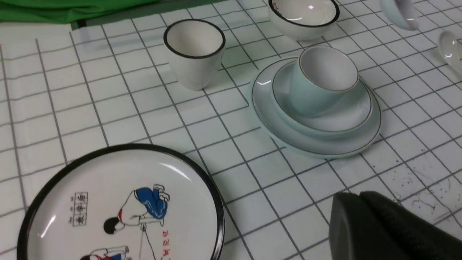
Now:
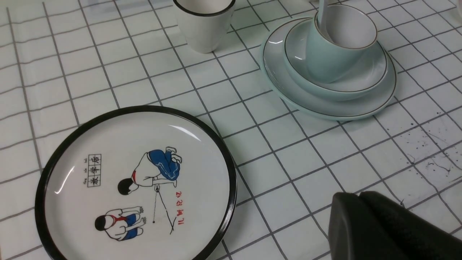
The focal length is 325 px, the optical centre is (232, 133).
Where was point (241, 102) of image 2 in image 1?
[230, 139]
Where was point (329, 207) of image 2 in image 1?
[317, 246]
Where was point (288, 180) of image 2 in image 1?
[277, 218]
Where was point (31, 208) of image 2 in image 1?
[14, 248]
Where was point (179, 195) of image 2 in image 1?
[166, 234]
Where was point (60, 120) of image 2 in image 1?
[48, 157]
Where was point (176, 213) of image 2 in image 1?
[162, 253]
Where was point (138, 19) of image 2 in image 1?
[130, 56]
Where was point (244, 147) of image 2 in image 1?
[232, 184]
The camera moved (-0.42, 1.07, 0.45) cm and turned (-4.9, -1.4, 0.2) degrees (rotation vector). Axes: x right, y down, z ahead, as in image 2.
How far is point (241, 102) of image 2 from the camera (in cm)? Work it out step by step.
Same point in image 1: (230, 139)
Lens distortion: small
Corrected for the turn = (230, 139) rotated by (4.9, 1.4, -0.2) degrees = (238, 111)
Shift in y = 111 - 102 = 9 px, too small to triangulate
Depth by eye ~ 40.8 cm
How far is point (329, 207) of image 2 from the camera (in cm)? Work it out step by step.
Same point in image 1: (317, 246)
Lens distortion: small
Corrected for the turn = (317, 246) rotated by (4.9, 1.4, -0.2) degrees = (324, 216)
Shift in y = 216 - 207 = 9 px, too small to triangulate
Depth by eye ~ 34.4 cm
